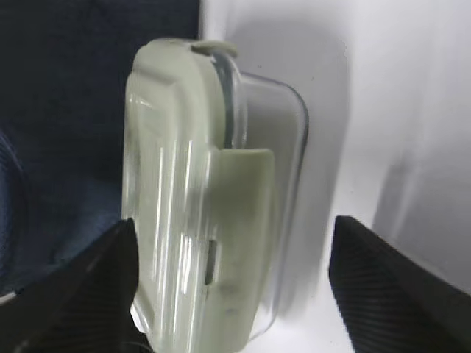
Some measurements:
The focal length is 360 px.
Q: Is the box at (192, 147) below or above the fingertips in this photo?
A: above
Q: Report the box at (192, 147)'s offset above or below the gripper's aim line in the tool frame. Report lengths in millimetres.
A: 29 up
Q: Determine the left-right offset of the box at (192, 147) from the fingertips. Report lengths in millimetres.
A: 13 left
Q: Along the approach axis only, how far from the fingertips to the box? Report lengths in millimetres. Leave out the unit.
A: 11
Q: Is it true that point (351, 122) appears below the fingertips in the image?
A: no
